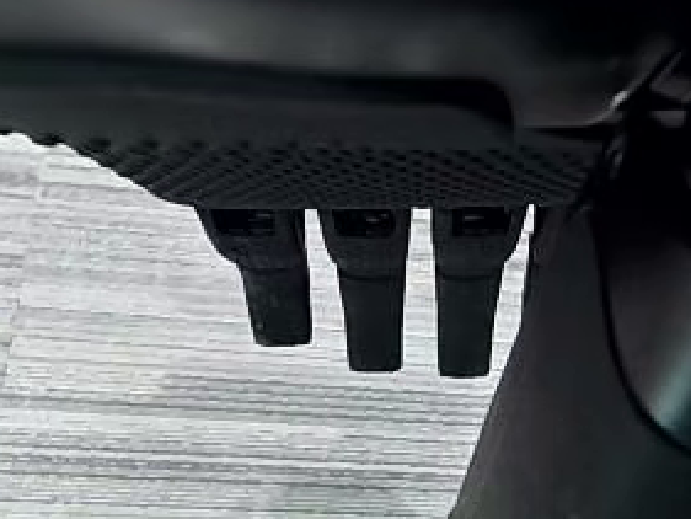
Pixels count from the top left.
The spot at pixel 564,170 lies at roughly 7.1 centimeters from the camera.
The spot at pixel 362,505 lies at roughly 51.7 centimeters from the camera.
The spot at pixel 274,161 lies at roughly 8.0 centimeters from the camera.
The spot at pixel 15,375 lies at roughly 54.9 centimeters from the camera.
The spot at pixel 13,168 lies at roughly 61.2 centimeters from the camera.
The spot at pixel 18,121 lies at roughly 6.9 centimeters from the camera.
